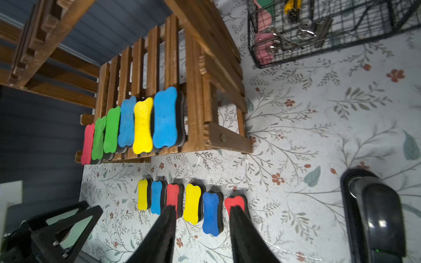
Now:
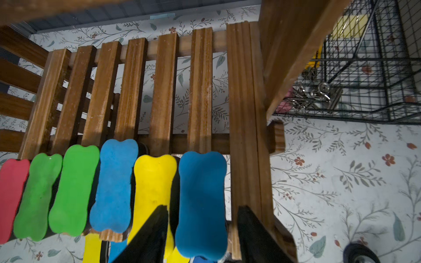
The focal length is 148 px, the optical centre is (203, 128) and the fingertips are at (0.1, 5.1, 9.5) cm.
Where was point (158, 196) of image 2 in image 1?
[145, 120]
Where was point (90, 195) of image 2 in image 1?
[118, 130]
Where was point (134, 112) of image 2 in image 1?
[138, 84]
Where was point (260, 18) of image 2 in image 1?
out of view
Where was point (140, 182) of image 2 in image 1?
[136, 116]
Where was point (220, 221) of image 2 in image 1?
[173, 124]
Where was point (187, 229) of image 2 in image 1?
[158, 133]
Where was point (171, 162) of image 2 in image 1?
[150, 100]
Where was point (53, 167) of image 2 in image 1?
[103, 122]
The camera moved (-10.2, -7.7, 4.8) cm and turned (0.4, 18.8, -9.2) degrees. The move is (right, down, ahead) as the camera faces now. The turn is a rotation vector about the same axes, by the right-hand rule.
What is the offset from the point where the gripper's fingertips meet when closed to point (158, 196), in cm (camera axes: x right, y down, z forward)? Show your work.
In image 1: (145, 120)
Lens distortion: small
With the camera's turn undone = (145, 120) rotated by (-0.4, -18.8, 9.2) degrees = (81, 104)
Parallax in y = 104 − 196 = -92 px
Pixels from centre = 104 − 128 = -24 px
Depth = (focal length × move down − pixels from centre × move ahead) ÷ parallax = (148 × (-7.7) − (-24) × 4.8) ÷ (-92) = (-1139.6 − (-115.2)) ÷ (-92) = -1024.4 ÷ (-92) = 11.1 cm
Right of the camera ≈ -3.4 cm
Down from the camera ≈ 4.7 cm
From the fingertips = (right, down, depth) − fingertips = (-3.4, 4.7, 11.1) − (0.1, 5.1, 9.5) = (-3.5, -0.4, 1.6) cm
Is that point where the fingertips would close? no
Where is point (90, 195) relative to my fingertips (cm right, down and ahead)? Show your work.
In image 1: (118, 130)
Lens distortion: small
With the camera's turn undone = (118, 130) rotated by (-0.4, -18.8, 9.2) degrees = (36, 109)
Parallax in y = 109 − 195 = -86 px
Pixels from centre = 109 − 128 = -19 px
Depth = (focal length × move down − pixels from centre × move ahead) ÷ parallax = (148 × (-7.7) − (-19) × 4.8) ÷ (-86) = (-1139.6 − (-91.2)) ÷ (-86) = -1048.4 ÷ (-86) = 12.2 cm
Right of the camera ≈ -9.3 cm
Down from the camera ≈ 5.1 cm
From the fingertips = (right, down, depth) − fingertips = (-9.3, 5.1, 12.2) − (0.1, 5.1, 9.5) = (-9.4, 0.0, 2.7) cm
Is that point where the fingertips would close? no
